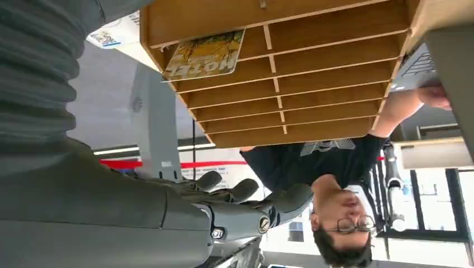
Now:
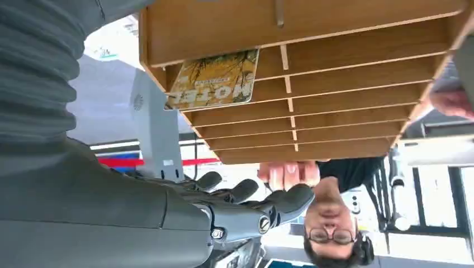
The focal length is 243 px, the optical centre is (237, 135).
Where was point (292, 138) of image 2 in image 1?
[280, 120]
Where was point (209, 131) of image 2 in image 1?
[203, 113]
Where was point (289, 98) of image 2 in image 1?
[275, 77]
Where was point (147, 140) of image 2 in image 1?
[145, 141]
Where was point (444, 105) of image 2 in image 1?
[429, 98]
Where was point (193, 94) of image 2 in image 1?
[185, 68]
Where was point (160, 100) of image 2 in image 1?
[159, 102]
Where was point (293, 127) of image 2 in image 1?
[280, 108]
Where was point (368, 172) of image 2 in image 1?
[365, 169]
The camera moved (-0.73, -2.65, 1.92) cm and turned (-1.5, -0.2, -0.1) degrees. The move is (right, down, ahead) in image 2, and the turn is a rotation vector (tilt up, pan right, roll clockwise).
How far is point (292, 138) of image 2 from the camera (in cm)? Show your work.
In image 1: (280, 120)
Lens distortion: small
With the camera's turn undone = (280, 120) rotated by (1.5, 0.2, 0.1) degrees = (281, 114)
Disparity in y = 114 - 138 = -24 px
Pixels from centre = 114 - 135 = -21 px
Depth = (focal length * move down - pixels from centre * move ahead) / disparity = (243 * (-2.65) - (-21) * 1.92) / (-24) = (-643.95 - (-40.32)) / (-24) = -603.63 / (-24) = 25.2 cm
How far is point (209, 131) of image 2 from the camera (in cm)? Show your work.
In image 1: (203, 113)
Lens distortion: small
With the camera's turn undone = (203, 113) rotated by (1.5, 0.2, 0.1) degrees = (204, 107)
Disparity in y = 107 - 131 = -24 px
Pixels from centre = 107 - 135 = -28 px
Depth = (focal length * move down - pixels from centre * move ahead) / disparity = (243 * (-2.65) - (-28) * 1.92) / (-24) = (-643.95 - (-53.76)) / (-24) = -590.19 / (-24) = 24.6 cm
